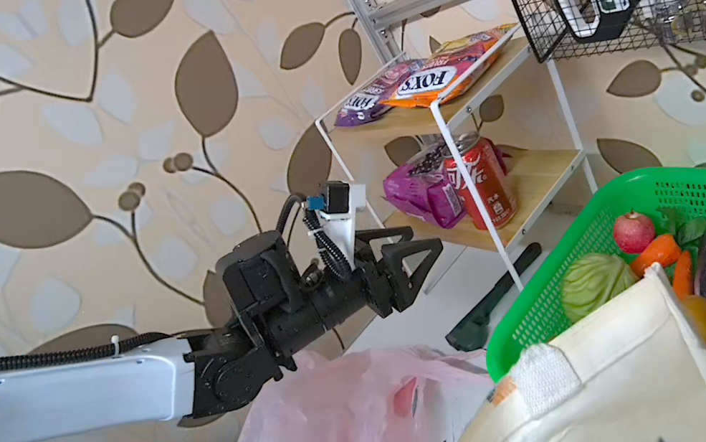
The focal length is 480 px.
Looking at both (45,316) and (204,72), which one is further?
(204,72)

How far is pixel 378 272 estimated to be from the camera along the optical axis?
53.4cm

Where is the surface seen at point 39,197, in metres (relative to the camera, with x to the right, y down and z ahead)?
(-0.409, -0.032, 0.744)

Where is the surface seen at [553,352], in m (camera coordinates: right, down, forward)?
(0.131, 0.080, 0.296)

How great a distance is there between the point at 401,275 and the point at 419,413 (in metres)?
0.255

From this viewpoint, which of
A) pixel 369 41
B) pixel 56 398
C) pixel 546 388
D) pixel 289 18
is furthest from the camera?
pixel 369 41

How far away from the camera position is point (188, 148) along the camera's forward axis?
0.828m

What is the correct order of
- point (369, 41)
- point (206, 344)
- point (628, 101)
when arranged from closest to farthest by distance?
point (206, 344) → point (628, 101) → point (369, 41)

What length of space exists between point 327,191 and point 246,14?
1.512 ft

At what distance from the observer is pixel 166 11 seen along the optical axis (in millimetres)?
795

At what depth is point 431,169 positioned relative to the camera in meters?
0.708

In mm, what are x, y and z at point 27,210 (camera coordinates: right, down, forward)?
(-420, -15, 739)

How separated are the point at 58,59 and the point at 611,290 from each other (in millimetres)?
780

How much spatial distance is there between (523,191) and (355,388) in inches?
14.09

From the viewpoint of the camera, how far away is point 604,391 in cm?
28.8

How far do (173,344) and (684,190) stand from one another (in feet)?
2.091

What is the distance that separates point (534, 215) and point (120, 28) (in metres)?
0.646

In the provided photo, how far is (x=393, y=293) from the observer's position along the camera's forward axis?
0.537 meters

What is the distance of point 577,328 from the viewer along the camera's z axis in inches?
11.53

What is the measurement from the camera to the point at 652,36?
406 mm

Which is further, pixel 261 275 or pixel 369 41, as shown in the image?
pixel 369 41

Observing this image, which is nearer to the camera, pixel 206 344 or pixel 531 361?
pixel 531 361

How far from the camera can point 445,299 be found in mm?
846
